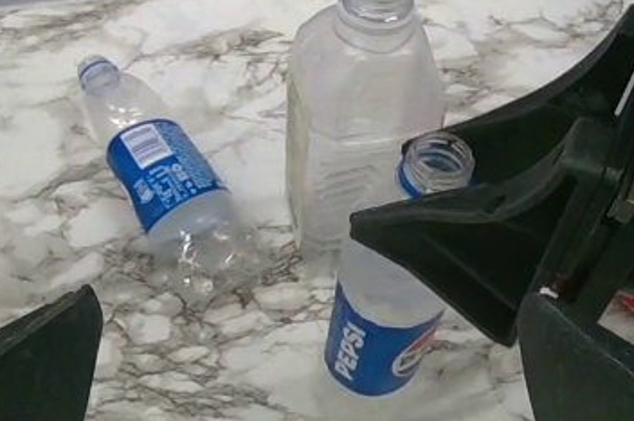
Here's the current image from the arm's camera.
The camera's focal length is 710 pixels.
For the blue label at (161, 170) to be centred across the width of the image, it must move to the right.
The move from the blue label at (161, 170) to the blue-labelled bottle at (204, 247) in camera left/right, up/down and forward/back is 0.02 m to the right, 0.06 m down and 0.03 m forward.
